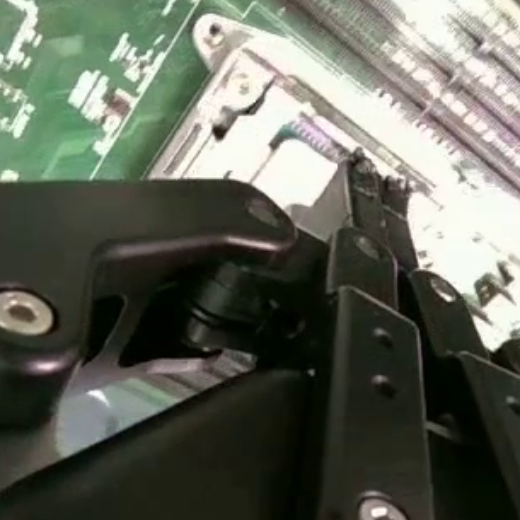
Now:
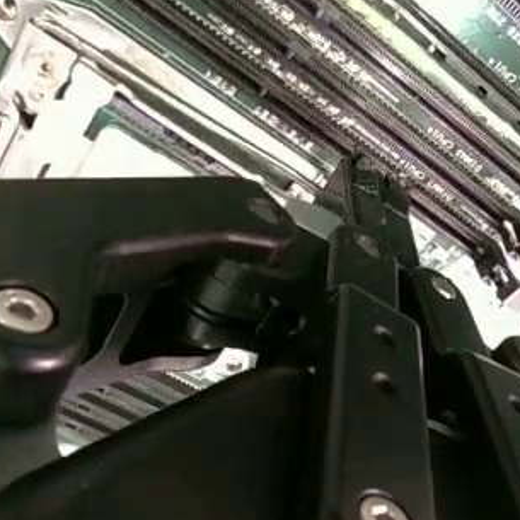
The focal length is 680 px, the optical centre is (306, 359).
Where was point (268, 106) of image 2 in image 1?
[427, 122]
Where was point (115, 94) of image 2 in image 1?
[299, 111]
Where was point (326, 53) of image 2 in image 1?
[481, 78]
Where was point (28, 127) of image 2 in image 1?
[218, 138]
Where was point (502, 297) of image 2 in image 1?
out of view
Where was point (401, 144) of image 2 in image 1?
out of view
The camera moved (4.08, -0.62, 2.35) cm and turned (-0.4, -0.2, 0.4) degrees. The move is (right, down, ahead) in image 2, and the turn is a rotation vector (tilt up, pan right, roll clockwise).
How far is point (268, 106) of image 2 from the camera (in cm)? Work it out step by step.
In image 1: (427, 122)
Lens distortion: small
Without the rotation = (427, 122) rotated by (0.4, 0.2, -0.4) degrees = (428, 116)
Parallax in x = 428 - 268 = 160 px
Pixels from centre = 428 - 306 = 122 px
Depth = (focal length × move right - pixels from centre × move ahead) / parallax = (680 × 4.08 - 122 × 2.35) / 160 = (2774.4 - 286.7) / 160 = 2487.7 / 160 = 15.5 cm
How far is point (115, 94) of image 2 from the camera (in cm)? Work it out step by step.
In image 1: (299, 111)
Lens distortion: small
Without the rotation = (299, 111) rotated by (0.4, 0.2, -0.4) degrees = (300, 106)
Parallax in x = 300 - 115 = 185 px
Pixels from centre = 300 - 306 = -6 px
Depth = (focal length × move right - pixels from centre × move ahead) / parallax = (680 × 4.08 - (-6) × 2.35) / 185 = (2774.4 - (-14.1)) / 185 = 2788.5 / 185 = 15.1 cm
